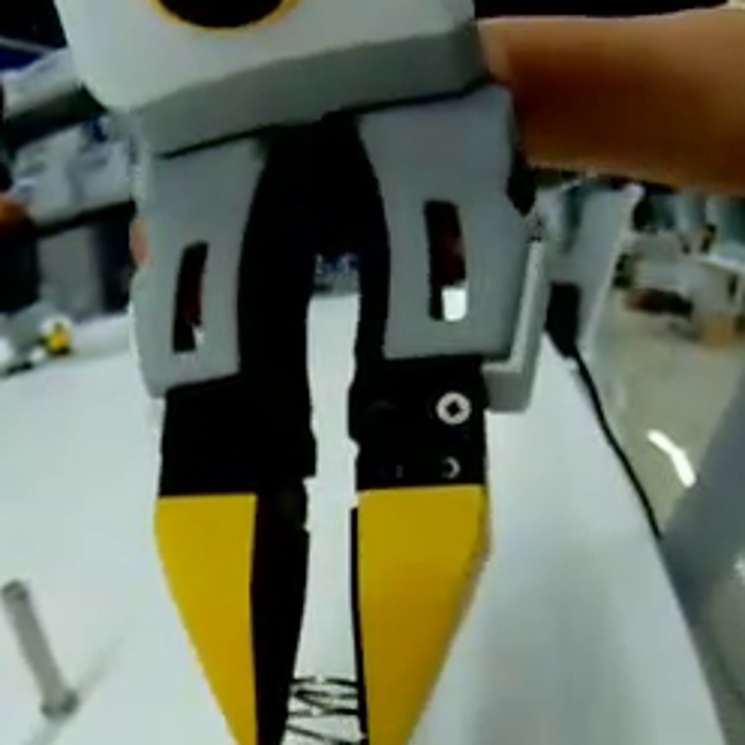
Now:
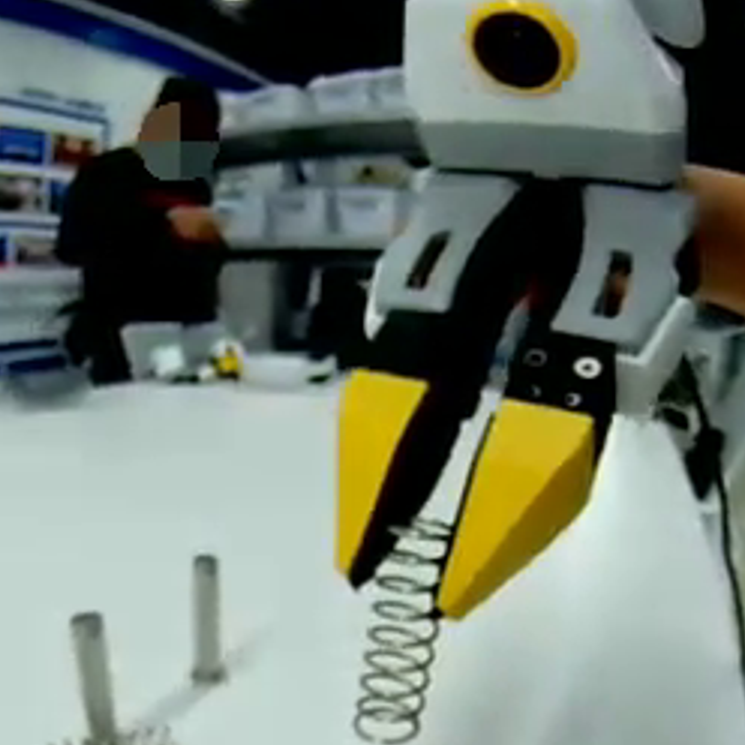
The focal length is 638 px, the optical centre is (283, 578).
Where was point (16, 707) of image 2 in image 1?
out of view
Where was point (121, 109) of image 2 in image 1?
out of view
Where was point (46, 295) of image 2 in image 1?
out of view
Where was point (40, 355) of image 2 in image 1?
out of view
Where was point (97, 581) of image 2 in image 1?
out of view
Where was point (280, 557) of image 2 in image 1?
[124, 540]
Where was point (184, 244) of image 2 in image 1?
out of view
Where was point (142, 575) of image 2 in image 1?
out of view
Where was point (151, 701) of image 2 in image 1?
out of view
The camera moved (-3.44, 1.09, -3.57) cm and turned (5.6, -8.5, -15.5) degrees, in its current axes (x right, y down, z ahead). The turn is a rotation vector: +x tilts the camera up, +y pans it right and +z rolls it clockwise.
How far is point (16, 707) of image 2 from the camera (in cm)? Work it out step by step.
Match in image 1: out of view, so can't triangulate
Depth by eye ≈ 25.8 cm
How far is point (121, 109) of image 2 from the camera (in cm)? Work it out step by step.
Match in image 1: out of view, so can't triangulate
Depth by eye ≈ 225.4 cm
